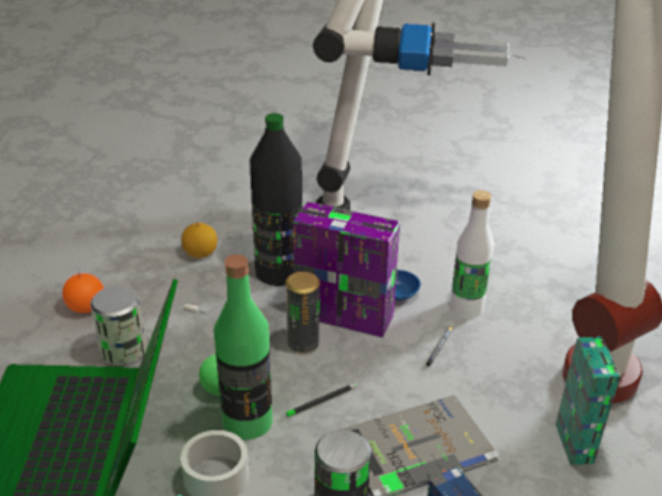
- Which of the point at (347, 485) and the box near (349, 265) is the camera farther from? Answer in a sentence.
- The box near (349, 265) lies farther out.
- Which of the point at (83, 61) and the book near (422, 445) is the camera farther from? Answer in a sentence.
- The point at (83, 61) lies farther out.
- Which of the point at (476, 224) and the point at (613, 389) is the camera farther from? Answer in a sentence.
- The point at (476, 224) lies farther out.
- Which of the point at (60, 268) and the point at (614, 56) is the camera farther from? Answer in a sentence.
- The point at (60, 268) lies farther out.
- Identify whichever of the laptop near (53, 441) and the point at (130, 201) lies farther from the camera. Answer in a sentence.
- The point at (130, 201) is further.
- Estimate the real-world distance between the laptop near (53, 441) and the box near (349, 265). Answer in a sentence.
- It's about 1.7 ft.
